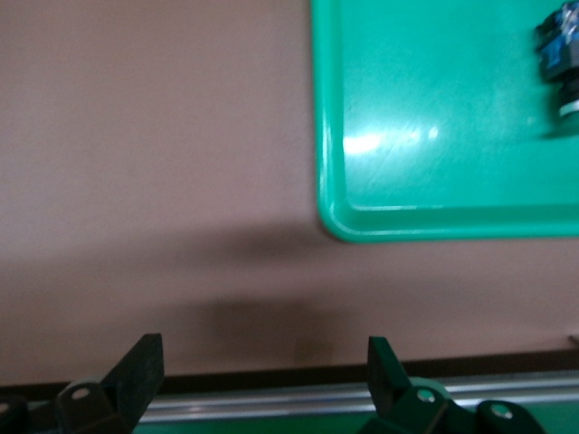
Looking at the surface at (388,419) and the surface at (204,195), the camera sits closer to the surface at (388,419).
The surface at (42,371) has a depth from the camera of 28.8 cm.
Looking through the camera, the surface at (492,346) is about 26.0 cm away.
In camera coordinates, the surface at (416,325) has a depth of 26.3 cm.
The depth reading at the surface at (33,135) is 27.3 cm.
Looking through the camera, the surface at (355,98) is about 25.2 cm away.
